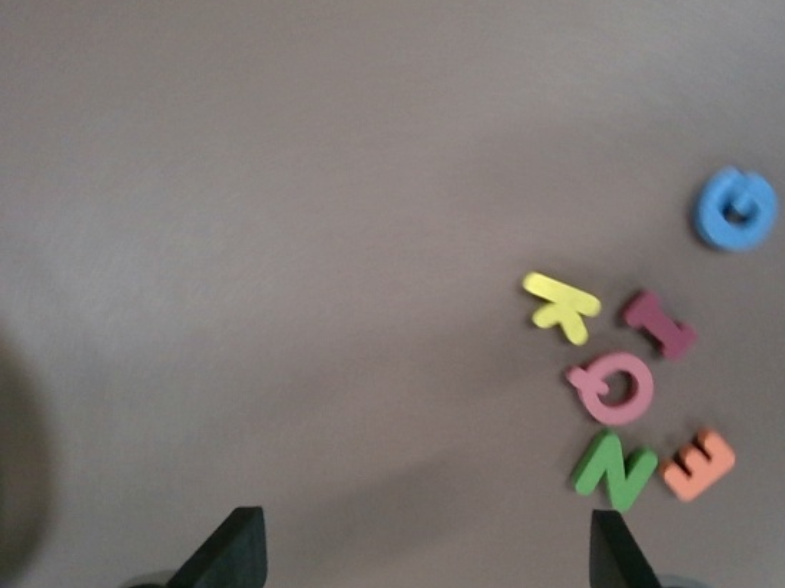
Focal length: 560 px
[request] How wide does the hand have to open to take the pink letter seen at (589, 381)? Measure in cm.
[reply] about 3.2cm
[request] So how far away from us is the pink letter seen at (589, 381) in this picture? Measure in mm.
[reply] about 243mm
